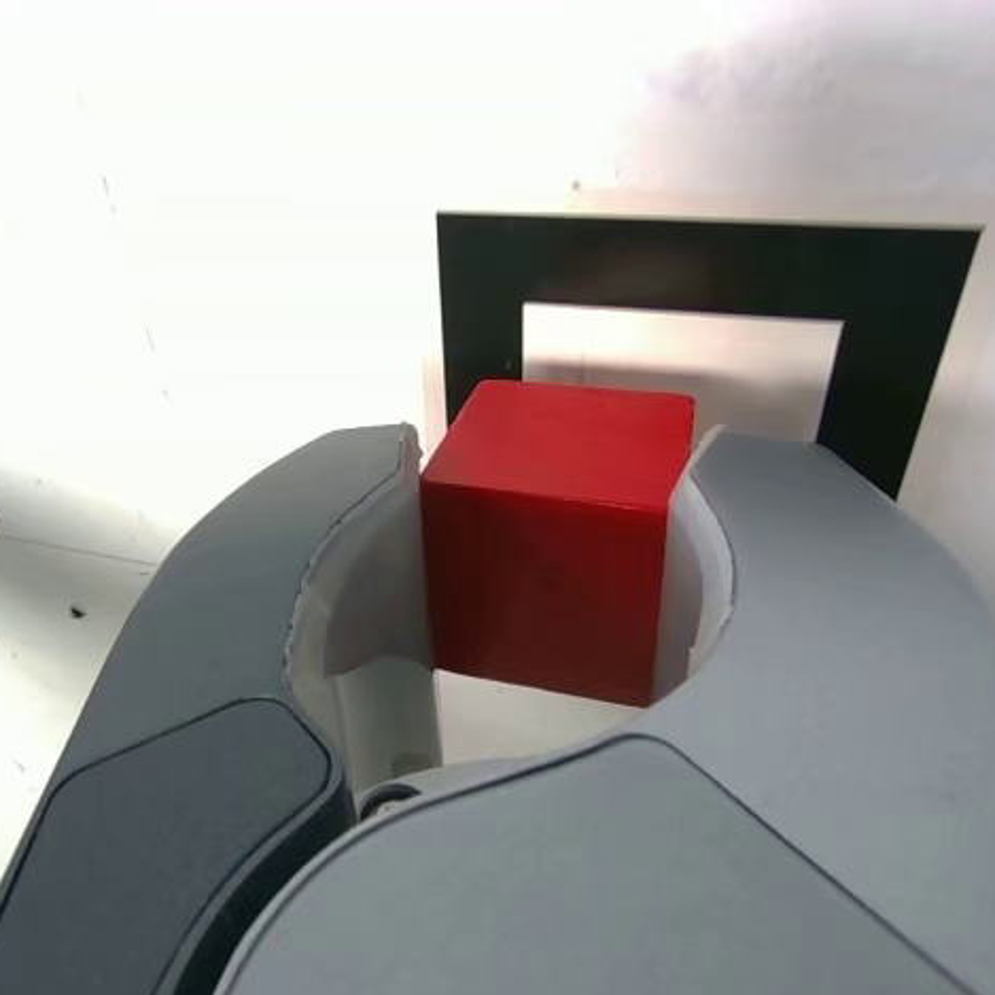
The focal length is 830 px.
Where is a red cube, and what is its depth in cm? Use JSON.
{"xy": [548, 478], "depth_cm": 12.1}
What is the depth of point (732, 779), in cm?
6.2
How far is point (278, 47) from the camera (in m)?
0.160
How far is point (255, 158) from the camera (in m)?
0.174
